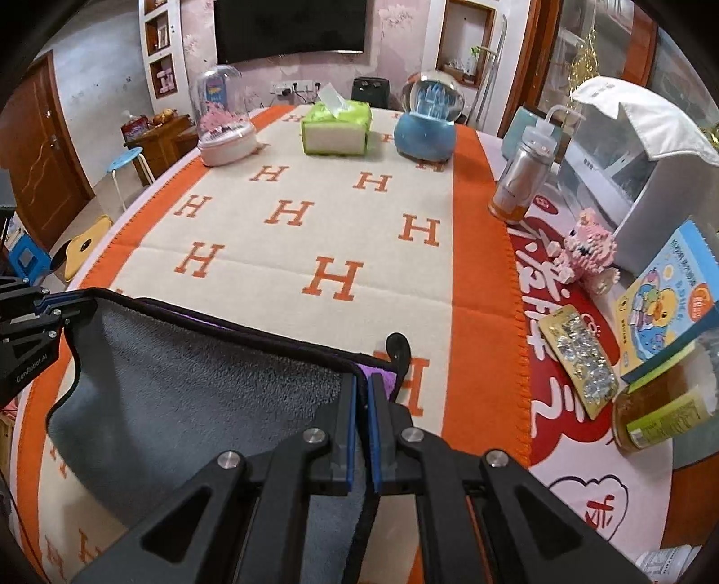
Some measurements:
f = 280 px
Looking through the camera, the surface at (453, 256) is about 270 mm away.
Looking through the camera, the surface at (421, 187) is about 340 mm away.
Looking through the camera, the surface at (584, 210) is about 235 mm away.
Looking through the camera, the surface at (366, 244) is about 271 mm away.
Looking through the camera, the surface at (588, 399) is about 182 mm away.
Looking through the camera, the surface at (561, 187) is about 398 mm away.
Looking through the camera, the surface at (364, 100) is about 1274 mm away.
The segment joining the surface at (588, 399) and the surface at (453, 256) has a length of 203 mm.
